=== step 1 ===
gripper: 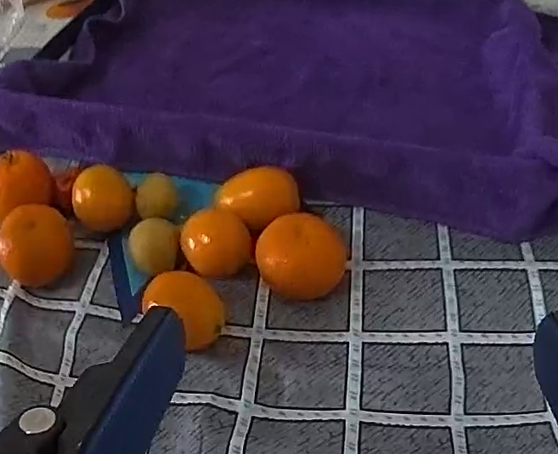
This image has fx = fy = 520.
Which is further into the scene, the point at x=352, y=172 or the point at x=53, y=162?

the point at x=53, y=162

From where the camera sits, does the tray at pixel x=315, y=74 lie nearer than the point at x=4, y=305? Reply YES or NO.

NO

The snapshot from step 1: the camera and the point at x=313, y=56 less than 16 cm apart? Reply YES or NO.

NO

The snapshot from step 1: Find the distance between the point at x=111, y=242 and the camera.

~26.5 cm

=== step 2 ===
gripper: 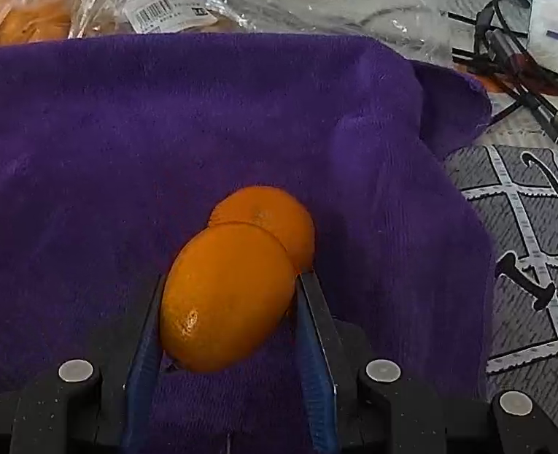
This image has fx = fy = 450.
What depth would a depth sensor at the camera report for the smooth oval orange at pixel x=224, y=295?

~10.2 cm

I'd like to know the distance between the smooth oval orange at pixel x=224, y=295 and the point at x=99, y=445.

~4.6 cm

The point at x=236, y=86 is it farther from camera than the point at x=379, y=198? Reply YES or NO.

YES

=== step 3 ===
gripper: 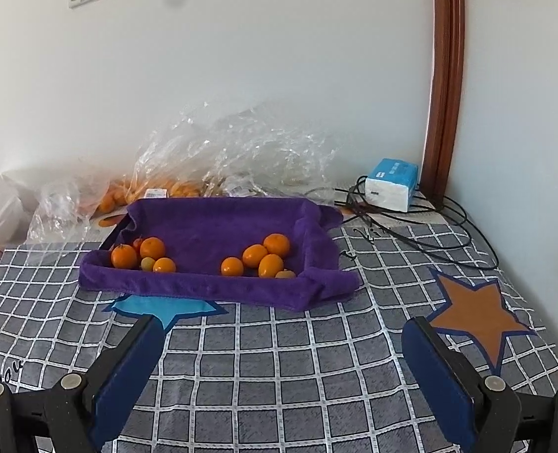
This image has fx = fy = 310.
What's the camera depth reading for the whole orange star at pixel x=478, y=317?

~32.9 cm

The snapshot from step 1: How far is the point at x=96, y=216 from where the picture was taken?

~25.5 cm

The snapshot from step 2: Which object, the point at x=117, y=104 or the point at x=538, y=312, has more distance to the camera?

the point at x=117, y=104

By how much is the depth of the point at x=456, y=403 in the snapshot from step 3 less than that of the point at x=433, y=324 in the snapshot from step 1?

15.8 cm

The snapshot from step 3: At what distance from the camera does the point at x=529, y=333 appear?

~29.3 cm

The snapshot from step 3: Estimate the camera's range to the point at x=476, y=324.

~31.9 cm

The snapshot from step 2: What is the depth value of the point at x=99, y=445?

~6.5 cm

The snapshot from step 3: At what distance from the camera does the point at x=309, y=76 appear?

~59.0 cm

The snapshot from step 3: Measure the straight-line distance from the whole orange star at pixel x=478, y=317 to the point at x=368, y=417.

~20.9 cm

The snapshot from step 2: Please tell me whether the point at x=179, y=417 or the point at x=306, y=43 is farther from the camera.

the point at x=306, y=43

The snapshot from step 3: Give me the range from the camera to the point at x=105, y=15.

~46.7 cm

